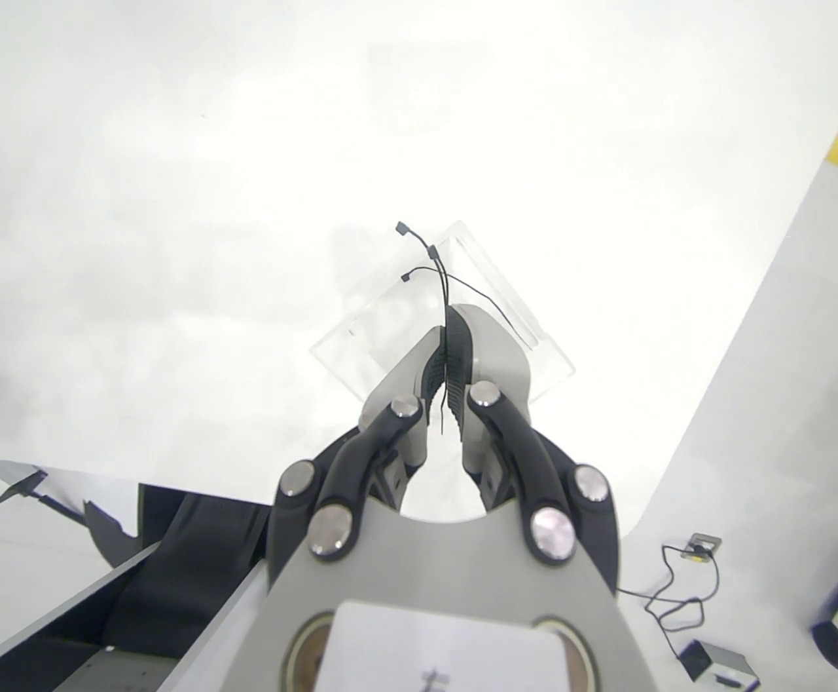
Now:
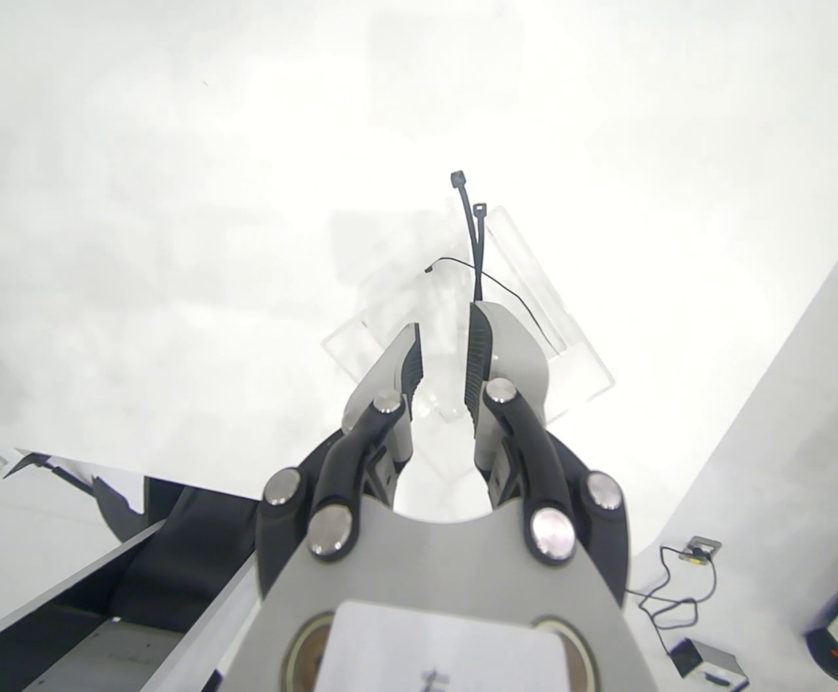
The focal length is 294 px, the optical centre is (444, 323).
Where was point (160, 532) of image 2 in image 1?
[156, 553]
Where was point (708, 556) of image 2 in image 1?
[710, 553]
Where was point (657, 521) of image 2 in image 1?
[638, 507]
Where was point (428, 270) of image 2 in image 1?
[405, 278]
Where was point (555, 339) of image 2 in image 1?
[528, 337]
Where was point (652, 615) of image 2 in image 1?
[658, 617]
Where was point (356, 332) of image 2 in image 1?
[343, 339]
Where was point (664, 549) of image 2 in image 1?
[665, 548]
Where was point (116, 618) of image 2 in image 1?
[110, 647]
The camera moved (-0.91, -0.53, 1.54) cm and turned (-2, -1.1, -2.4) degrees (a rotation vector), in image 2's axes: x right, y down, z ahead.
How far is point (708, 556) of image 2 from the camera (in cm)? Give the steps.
Match in image 1: (710, 553)
Lens distortion: small
With the camera's turn undone = (710, 553) rotated by (2, 1.1, 2.4) degrees = (703, 551)
Disparity in x = 703 - 708 = -5 px, too small to triangulate
Estimated depth ≈ 110.9 cm
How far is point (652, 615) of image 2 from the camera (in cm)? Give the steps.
Match in image 1: (658, 617)
Lens distortion: small
With the camera's turn undone = (658, 617) rotated by (2, 1.1, 2.4) degrees = (647, 609)
Disparity in y = 609 - 615 = -6 px, too small to triangulate
Estimated depth ≈ 120.3 cm
